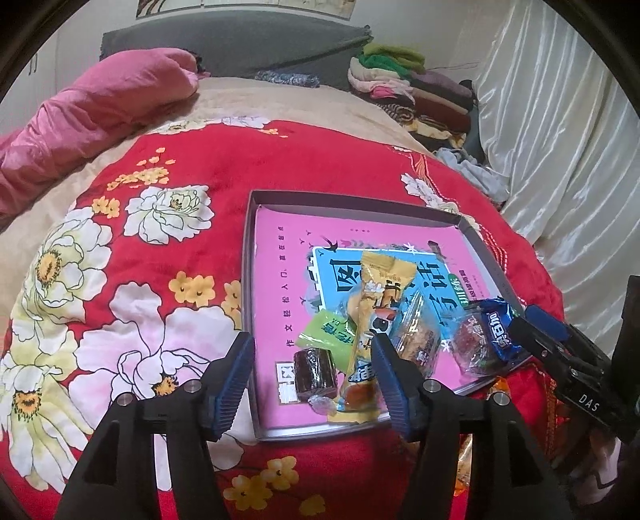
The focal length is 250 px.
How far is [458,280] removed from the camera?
264mm

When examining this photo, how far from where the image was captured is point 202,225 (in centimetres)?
22.2

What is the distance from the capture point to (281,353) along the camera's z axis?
0.170m

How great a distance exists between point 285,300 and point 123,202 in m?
0.219

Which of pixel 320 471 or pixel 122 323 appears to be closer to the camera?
pixel 320 471

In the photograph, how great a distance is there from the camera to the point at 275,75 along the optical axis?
1243 mm

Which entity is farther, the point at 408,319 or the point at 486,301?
the point at 486,301

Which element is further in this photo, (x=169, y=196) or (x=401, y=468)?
(x=169, y=196)

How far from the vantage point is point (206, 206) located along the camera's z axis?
24.2 centimetres

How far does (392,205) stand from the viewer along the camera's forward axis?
289 mm

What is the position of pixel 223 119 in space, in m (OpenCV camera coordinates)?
(-0.208, -0.350, 0.449)

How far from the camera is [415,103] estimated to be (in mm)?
1272

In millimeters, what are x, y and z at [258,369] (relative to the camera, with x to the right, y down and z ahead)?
(-39, 66, 158)

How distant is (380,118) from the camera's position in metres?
0.834

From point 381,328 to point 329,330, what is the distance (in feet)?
0.179

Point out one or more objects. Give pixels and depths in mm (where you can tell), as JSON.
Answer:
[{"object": "grey tray", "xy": [248, 256]}, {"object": "blue packet", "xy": [498, 328], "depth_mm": 163}, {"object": "green packet", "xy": [326, 334], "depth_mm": 182}, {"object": "pink quilt", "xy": [100, 104]}, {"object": "long yellow packet", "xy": [370, 320], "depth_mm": 142}, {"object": "white curtain", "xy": [560, 140]}]

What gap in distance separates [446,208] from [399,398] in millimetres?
397

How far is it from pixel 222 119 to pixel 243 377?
1.775 feet
